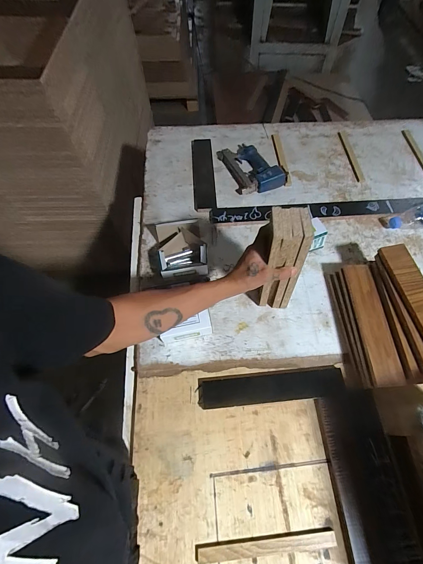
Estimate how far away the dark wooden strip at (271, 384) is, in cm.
58.6
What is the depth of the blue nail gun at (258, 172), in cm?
86.2
